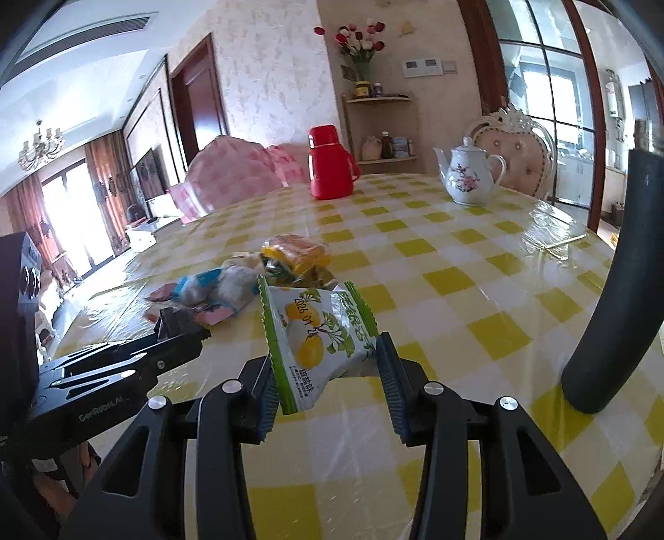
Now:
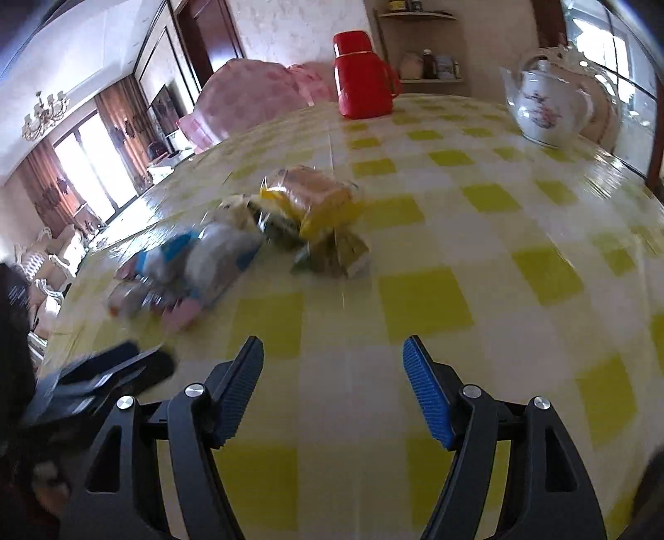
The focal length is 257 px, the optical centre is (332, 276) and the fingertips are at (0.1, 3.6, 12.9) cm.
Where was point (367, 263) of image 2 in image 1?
[335, 286]
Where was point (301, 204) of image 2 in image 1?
[293, 256]
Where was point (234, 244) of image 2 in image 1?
[252, 277]
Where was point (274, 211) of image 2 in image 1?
[277, 259]
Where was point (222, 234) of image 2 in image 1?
[243, 271]
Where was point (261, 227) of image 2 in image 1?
[269, 267]
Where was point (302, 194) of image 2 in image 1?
[293, 250]
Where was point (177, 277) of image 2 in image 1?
[208, 298]
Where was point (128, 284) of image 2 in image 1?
[163, 302]
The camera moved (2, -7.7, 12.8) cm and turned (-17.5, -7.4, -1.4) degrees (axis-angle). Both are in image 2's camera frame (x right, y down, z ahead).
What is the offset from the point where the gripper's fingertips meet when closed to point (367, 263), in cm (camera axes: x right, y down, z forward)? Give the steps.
Match in image 1: (335, 286)
Lens distortion: small
With the camera's turn undone = (335, 286) rotated by (17.5, 7.4, 1.4) degrees = (370, 206)
Disparity in y = 206 - 263 = -57 px
Pixels from centre = 206 - 276 = -70 px
Depth = (focal length * move down - pixels from centre * move ahead) / disparity = (257 * (-7.7) - (-70) * 12.8) / (-57) = (-1978.9 - (-896)) / (-57) = -1082.9 / (-57) = 19.0 cm
Right of the camera = (x - centre x) * depth / focal length = (367 - 332) * 19.0 / 257 = 2.6 cm
Down from the camera = (y - centre y) * depth / focal length = (263 - 276) * 19.0 / 257 = -1.0 cm
Offset = (right, down, depth) - fingertips = (2.6, -1.0, 19.0) - (0.1, 3.6, 12.9) = (2.5, -4.6, 6.1) cm
Between the fingers? no
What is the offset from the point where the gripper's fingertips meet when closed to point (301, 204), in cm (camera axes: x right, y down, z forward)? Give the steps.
Match in image 1: (293, 256)
Lens distortion: too large to triangulate
Depth ≈ 21.5 cm
Right of the camera ≈ -2.7 cm
Down from the camera ≈ -6.2 cm
Offset = (right, down, depth) - fingertips = (-2.7, -6.2, 21.5) - (0.1, 3.6, 12.9) = (-2.8, -9.8, 8.6) cm
Between the fingers? no
